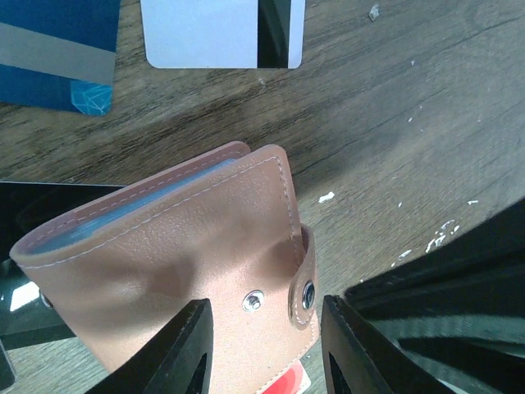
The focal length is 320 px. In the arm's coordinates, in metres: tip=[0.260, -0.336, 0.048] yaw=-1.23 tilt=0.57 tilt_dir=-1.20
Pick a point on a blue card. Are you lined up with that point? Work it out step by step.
Blue card: at (57, 43)
Where the gripper would land: (239, 284)
Gap right in the picture ≈ -0.035 m
Gap up in the picture ≈ 0.075 m
Picture right, in the arm's axes = (cos(yaw), sin(yaw)) = (cos(-1.23), sin(-1.23)) = (0.334, -0.942)
Picture up, in the arm's axes = (-sin(yaw), cos(yaw)) = (0.942, 0.334)
Move = gap right · picture right + gap up · picture up = -0.035 · (0.334, -0.942) + 0.075 · (0.942, 0.334) = (0.059, 0.058) m
New position = tip + move = (0.260, -0.336) + (0.059, 0.058) = (0.319, -0.278) m
Distance to move = √(0.059² + 0.058²) = 0.083 m
Lined up (within 0.02 m)? 0.083 ≥ 0.02, so no
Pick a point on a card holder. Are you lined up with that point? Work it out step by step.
Card holder: at (210, 229)
Where the gripper would land: (239, 284)
Gap right in the picture ≈ -0.008 m
Gap up in the picture ≈ 0.024 m
Picture right, in the arm's axes = (cos(yaw), sin(yaw)) = (cos(-1.23), sin(-1.23)) = (0.334, -0.942)
Picture up, in the arm's axes = (-sin(yaw), cos(yaw)) = (0.942, 0.334)
Move = gap right · picture right + gap up · picture up = -0.008 · (0.334, -0.942) + 0.024 · (0.942, 0.334) = (0.020, 0.016) m
New position = tip + move = (0.260, -0.336) + (0.020, 0.016) = (0.280, -0.320) m
Distance to move = √(0.020² + 0.016²) = 0.026 m
Lined up (within 0.02 m)? 0.026 ≥ 0.02, so no
